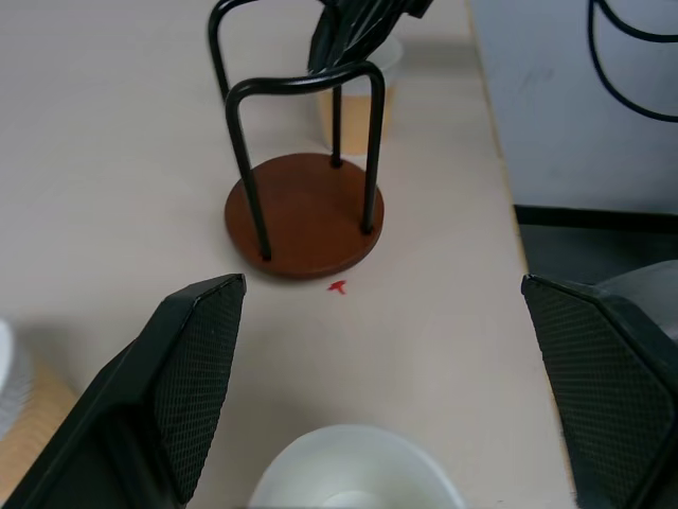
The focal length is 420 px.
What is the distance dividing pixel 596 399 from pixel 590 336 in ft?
0.04

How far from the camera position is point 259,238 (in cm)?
25.8

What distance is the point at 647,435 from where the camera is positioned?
62mm

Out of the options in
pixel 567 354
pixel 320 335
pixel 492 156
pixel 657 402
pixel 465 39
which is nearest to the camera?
pixel 657 402

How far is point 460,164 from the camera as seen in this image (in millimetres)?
356

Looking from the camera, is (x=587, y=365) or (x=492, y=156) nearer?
(x=587, y=365)

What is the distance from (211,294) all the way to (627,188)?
1161 mm

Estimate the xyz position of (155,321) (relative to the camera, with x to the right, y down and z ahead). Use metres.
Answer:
(-0.031, 0.011, 0.071)

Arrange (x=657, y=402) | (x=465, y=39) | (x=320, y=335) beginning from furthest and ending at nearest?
(x=465, y=39)
(x=320, y=335)
(x=657, y=402)

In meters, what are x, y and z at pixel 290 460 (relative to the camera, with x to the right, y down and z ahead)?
(-0.019, 0.078, 0.159)

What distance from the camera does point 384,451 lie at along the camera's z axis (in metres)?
0.16

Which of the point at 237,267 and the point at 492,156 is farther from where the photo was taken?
the point at 492,156

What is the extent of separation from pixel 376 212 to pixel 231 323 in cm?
21.5

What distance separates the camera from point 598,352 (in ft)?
0.24

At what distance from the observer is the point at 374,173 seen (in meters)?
0.25

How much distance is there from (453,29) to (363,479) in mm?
486

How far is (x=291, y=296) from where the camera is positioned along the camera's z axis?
277 millimetres

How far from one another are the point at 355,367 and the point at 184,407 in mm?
189

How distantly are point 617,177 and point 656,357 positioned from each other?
1102 mm

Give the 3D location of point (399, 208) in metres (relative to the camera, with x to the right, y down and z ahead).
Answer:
(0.047, -0.037, 0.324)

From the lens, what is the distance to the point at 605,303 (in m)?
0.07

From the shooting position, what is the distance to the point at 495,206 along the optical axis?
328 millimetres
